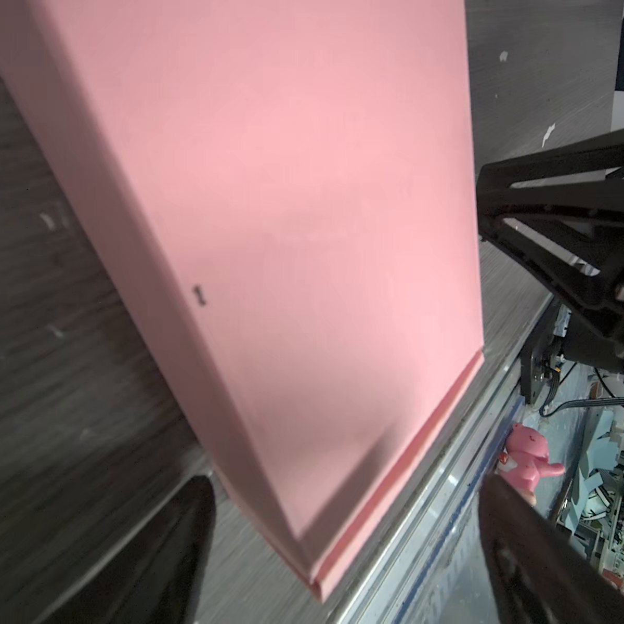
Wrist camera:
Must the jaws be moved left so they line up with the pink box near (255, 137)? Yes.
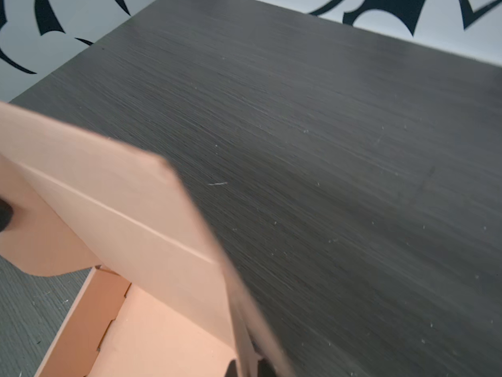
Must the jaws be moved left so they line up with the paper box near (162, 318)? Yes.
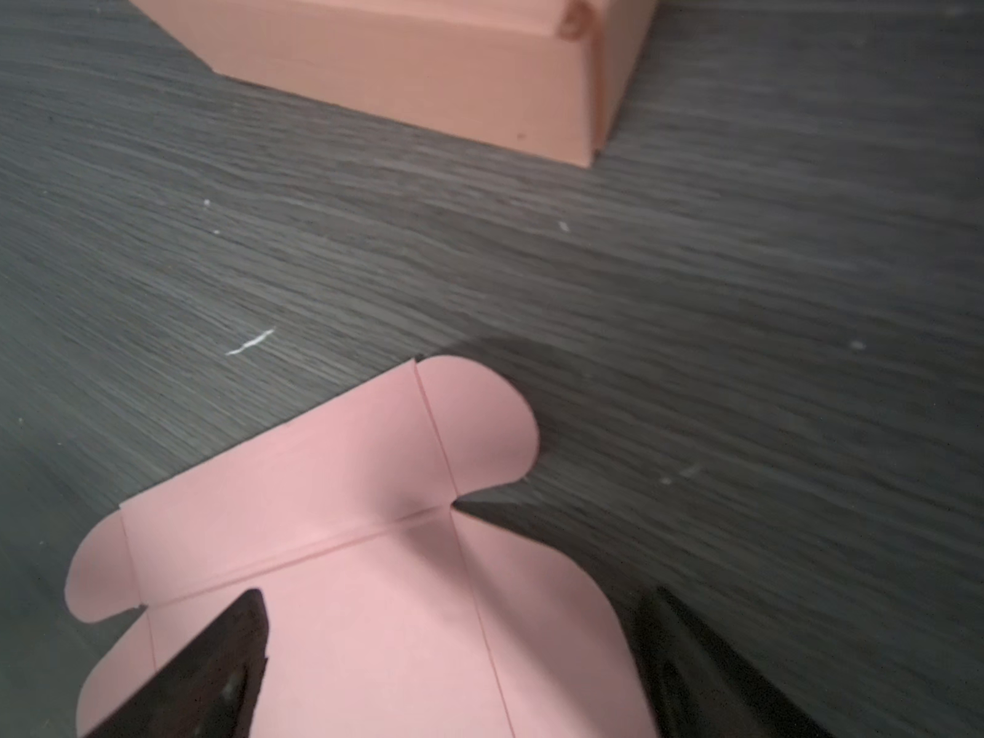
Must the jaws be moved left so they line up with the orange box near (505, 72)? No.
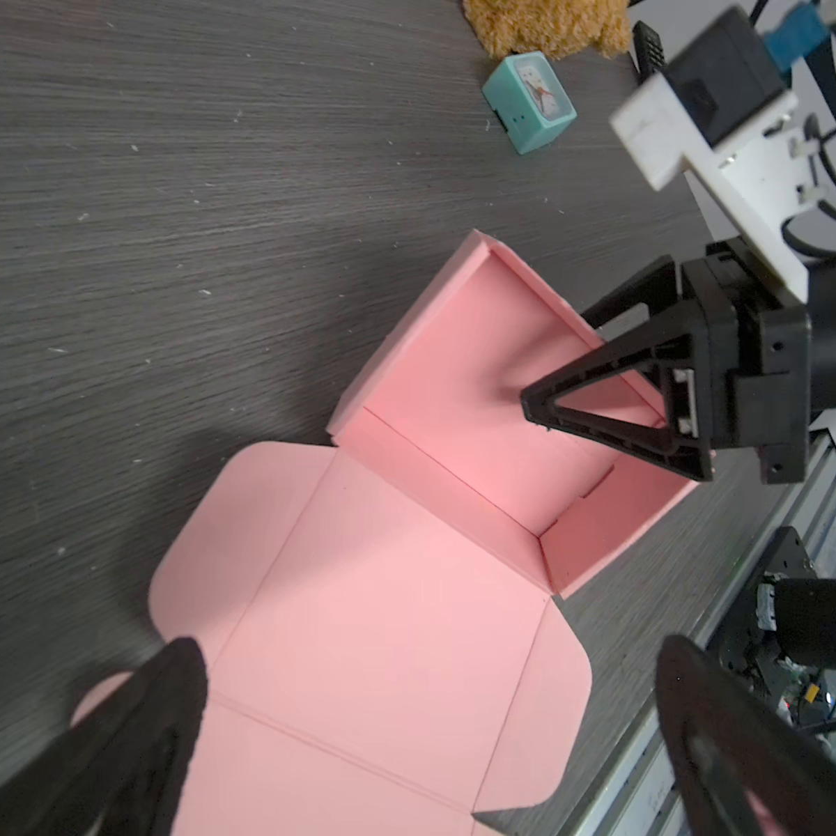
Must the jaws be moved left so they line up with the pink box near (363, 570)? Yes.
